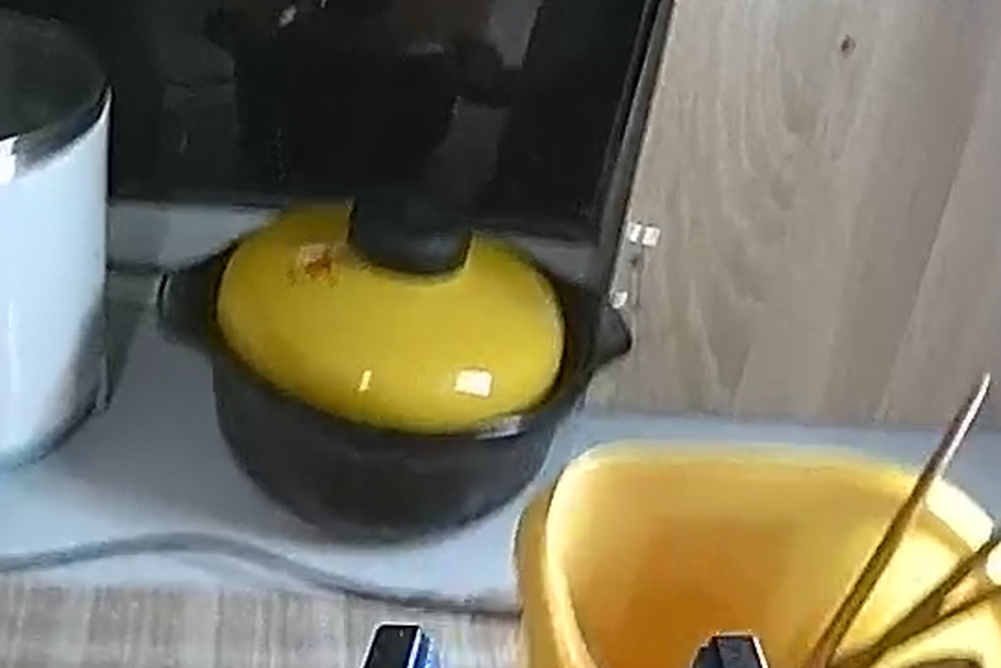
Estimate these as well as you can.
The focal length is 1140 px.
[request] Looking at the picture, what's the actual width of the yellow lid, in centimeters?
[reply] 8.3
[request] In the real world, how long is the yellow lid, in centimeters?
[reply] 14.1
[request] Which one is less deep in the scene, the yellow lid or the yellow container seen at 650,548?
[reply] yellow container
